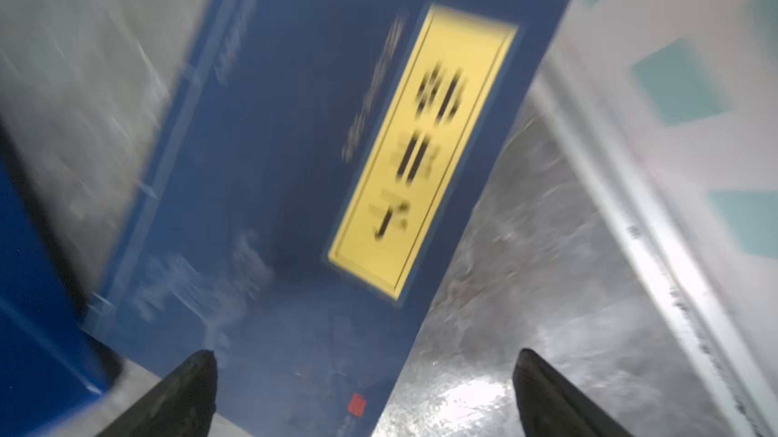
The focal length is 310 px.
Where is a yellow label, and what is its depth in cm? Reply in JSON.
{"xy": [459, 53], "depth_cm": 10.6}
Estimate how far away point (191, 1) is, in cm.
13.7
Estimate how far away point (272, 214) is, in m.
0.124
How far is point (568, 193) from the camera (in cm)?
11.7
